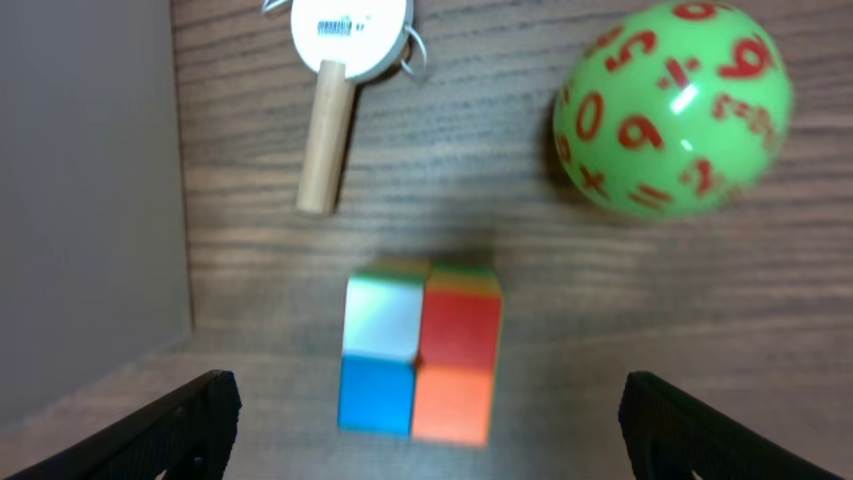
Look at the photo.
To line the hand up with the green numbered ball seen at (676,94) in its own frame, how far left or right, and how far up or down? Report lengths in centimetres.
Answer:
right by 6.4 cm, then up by 5.9 cm
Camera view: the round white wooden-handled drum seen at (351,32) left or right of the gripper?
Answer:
left
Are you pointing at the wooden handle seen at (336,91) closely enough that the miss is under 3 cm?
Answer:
no
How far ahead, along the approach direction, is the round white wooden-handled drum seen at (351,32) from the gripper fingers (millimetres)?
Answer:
about 108 mm
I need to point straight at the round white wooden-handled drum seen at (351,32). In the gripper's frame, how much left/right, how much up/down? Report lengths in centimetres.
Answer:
left by 2.8 cm, then up by 7.4 cm
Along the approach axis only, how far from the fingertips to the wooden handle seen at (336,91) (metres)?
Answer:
about 0.102 m
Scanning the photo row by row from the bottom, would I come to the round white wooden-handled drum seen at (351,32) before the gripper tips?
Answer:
no
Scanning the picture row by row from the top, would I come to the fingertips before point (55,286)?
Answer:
no
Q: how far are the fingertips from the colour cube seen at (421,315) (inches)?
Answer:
about 1.6 in
